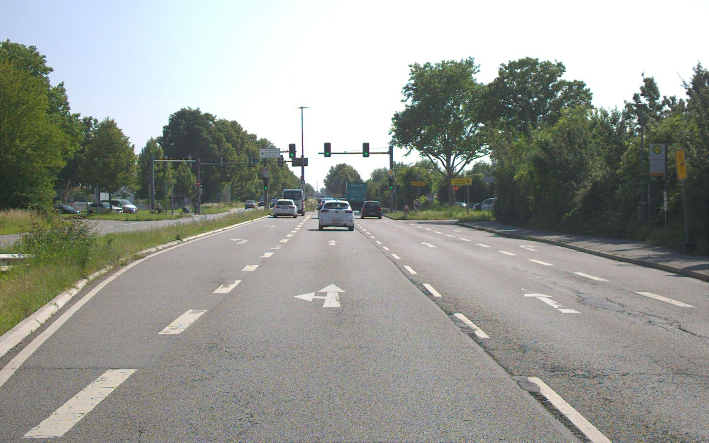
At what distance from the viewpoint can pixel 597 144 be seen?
5800 cm

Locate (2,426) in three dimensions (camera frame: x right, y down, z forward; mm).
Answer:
(-2485, 1479, 8985)

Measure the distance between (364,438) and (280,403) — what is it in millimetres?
1604

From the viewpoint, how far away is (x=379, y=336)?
14.3m

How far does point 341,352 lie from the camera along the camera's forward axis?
1295cm

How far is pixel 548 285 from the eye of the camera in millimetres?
22673

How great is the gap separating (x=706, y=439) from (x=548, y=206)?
6101 cm

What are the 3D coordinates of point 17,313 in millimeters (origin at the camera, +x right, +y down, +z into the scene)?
(-3986, 1141, 15049)

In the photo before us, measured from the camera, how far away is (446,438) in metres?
8.38

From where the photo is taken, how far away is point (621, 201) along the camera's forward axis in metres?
51.0

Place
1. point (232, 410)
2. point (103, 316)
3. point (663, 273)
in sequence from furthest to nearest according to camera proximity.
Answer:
point (663, 273)
point (103, 316)
point (232, 410)

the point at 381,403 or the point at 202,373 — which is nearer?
the point at 381,403

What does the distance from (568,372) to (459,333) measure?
10.6 feet

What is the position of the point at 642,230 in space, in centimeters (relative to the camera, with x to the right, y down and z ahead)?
(1080, 50, 4704)

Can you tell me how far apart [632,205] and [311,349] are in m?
37.3

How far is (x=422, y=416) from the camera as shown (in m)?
9.29

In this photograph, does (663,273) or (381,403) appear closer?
(381,403)

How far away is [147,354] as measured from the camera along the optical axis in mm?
12657

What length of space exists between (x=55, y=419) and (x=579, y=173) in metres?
53.2

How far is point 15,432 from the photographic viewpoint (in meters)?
8.68

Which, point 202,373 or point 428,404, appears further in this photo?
point 202,373

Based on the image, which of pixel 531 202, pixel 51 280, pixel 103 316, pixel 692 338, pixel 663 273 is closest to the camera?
pixel 692 338

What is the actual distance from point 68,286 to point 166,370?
7.34m
